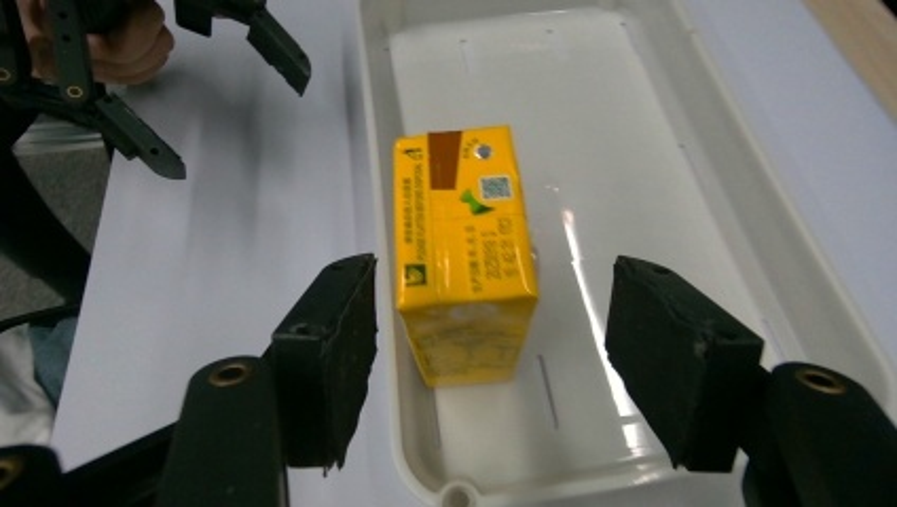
The yellow carton measures 3.9 centimetres across.
Relative to the camera, the tray sits at a depth of 26.5 centimetres.
The estimated depth of the yellow carton from the camera is 12.9 centimetres.
